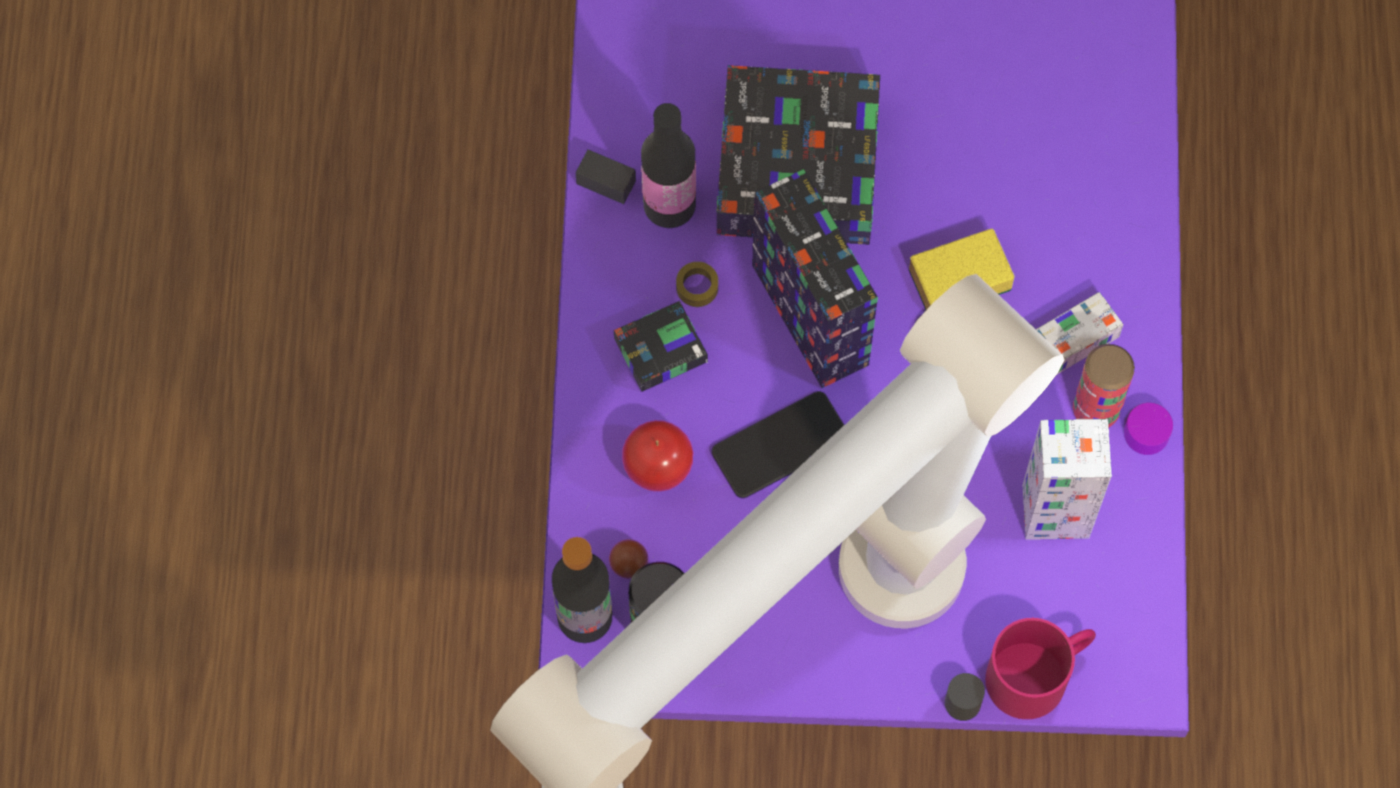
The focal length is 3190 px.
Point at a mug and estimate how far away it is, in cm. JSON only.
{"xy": [1032, 666], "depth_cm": 342.3}
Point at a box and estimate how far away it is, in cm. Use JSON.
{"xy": [605, 176], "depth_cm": 359.7}
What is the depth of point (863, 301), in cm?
336.1
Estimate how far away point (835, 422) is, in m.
3.52
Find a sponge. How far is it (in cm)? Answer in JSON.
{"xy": [959, 264], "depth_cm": 355.2}
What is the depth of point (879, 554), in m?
3.34
